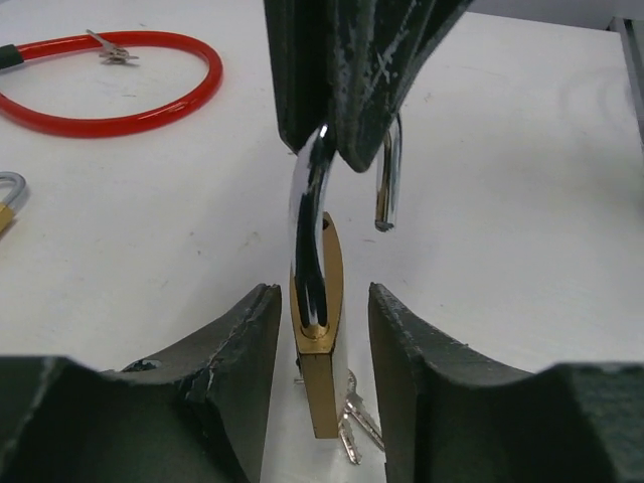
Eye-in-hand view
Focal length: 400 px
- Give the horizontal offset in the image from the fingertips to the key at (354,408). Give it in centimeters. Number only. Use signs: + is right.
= 1.5
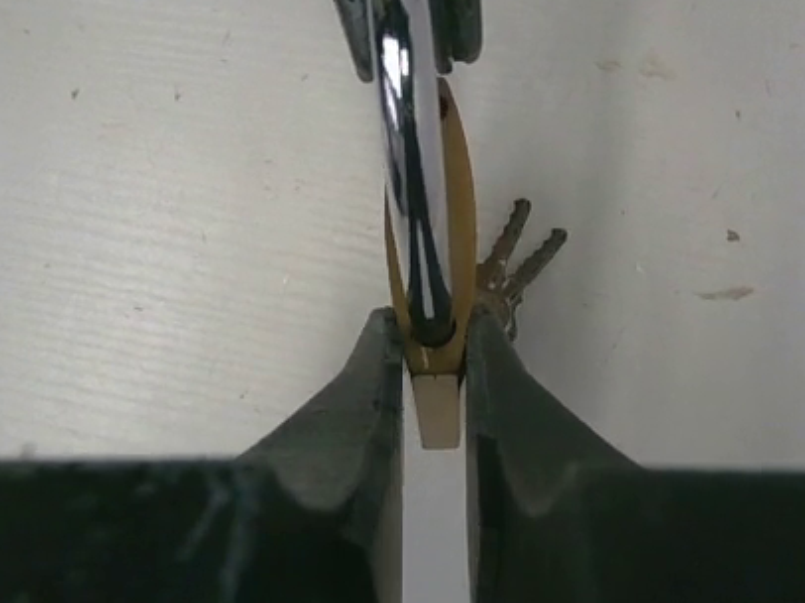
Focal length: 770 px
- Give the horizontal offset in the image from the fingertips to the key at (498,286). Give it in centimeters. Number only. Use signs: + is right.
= 1.6
